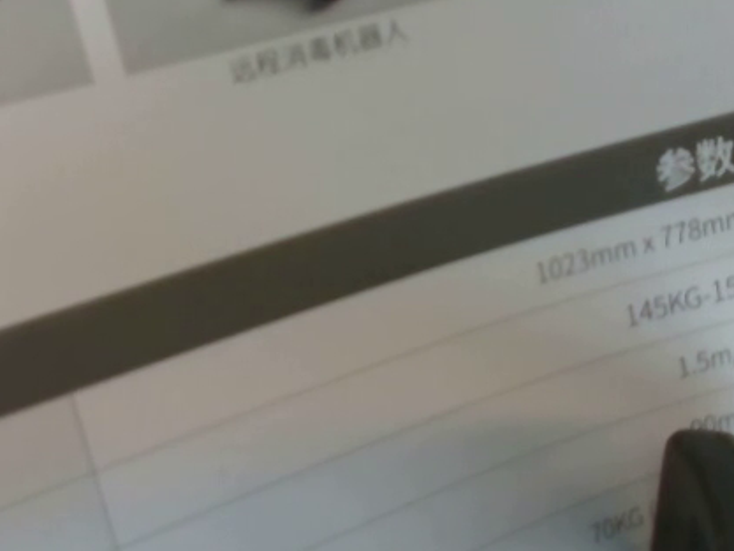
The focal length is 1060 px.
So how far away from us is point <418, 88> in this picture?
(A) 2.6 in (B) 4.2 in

B

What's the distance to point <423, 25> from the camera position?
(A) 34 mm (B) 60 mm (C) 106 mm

C

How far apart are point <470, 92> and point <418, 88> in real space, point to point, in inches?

0.2 in

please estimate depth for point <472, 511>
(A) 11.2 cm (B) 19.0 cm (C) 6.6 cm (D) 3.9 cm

A

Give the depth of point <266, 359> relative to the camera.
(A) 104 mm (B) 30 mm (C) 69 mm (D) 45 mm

A

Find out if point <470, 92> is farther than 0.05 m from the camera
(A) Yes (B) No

A

